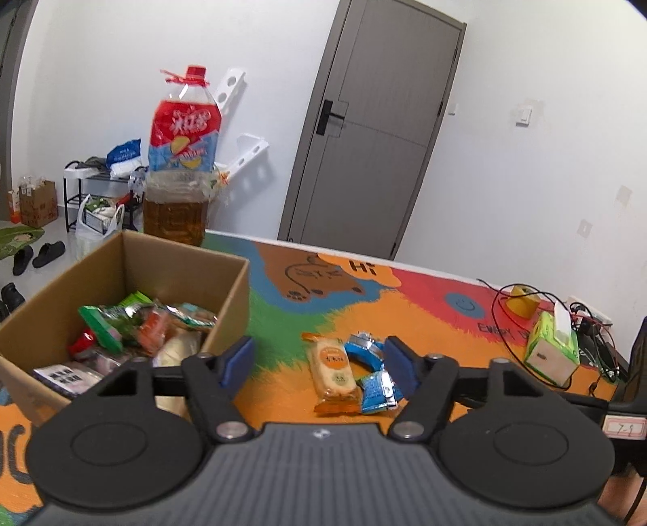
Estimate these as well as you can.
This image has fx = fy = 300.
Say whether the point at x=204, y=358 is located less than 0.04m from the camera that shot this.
Nope.
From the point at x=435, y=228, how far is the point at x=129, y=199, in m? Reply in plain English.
They're about 1.92m apart.
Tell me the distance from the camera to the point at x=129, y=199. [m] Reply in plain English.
1.59m from the camera.
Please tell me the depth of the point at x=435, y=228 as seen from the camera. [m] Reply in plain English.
It's 1.71m away.
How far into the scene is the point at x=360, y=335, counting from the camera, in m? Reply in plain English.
It's about 0.35m away.
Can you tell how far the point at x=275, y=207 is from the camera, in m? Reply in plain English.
1.95m.
